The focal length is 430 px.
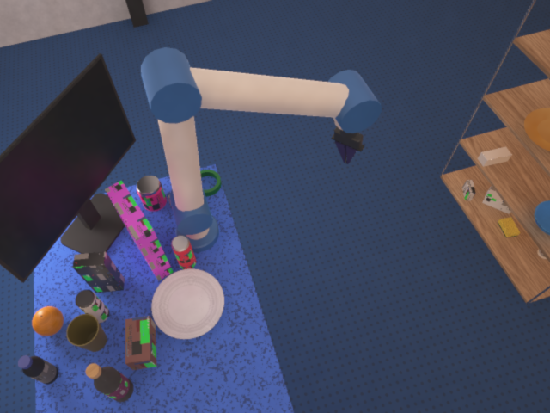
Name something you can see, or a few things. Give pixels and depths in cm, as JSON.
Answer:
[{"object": "box", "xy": [139, 230], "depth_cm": 109.2}, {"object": "bottle", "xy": [39, 369], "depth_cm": 105.6}]

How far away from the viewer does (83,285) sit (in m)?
1.29

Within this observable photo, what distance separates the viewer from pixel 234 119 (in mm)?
2727

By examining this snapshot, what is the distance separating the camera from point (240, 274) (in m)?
1.32

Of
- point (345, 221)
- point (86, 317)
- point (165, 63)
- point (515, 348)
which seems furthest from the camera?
point (345, 221)

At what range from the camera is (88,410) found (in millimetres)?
1102

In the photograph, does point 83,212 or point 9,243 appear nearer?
point 9,243

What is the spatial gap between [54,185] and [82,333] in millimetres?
419

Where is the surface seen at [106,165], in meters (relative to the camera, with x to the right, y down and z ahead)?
(-0.530, -0.129, 1.331)

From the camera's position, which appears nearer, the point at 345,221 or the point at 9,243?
the point at 9,243

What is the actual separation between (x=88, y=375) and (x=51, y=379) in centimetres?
28.6

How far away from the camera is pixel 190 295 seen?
1.27 metres

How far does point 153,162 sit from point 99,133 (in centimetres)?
131.5

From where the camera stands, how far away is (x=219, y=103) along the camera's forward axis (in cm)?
91.4

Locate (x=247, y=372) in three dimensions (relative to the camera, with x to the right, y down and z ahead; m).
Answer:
(-0.075, 0.444, 1.162)

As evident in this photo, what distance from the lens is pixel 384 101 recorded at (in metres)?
2.80

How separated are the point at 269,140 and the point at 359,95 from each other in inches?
63.83

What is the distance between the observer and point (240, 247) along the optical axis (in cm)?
136.6
